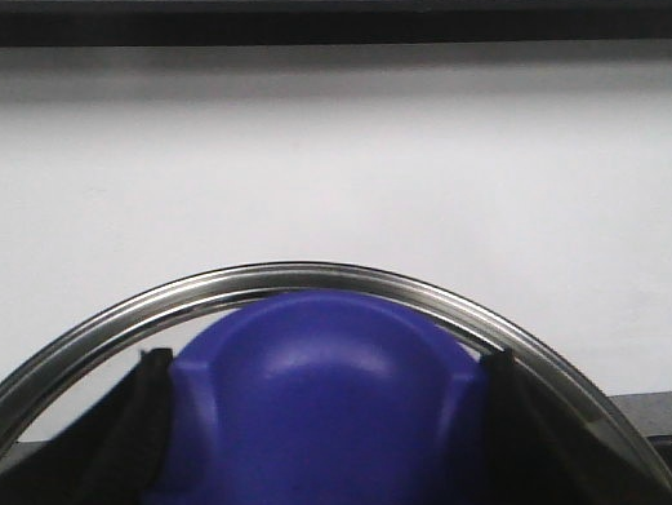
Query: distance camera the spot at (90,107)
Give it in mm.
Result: 378 mm
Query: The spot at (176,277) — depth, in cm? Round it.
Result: 44 cm
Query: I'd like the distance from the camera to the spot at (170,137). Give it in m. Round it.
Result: 0.39 m
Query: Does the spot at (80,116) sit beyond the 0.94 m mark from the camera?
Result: No
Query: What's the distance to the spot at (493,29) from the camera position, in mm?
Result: 318 mm
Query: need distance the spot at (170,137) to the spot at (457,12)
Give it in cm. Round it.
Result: 19 cm
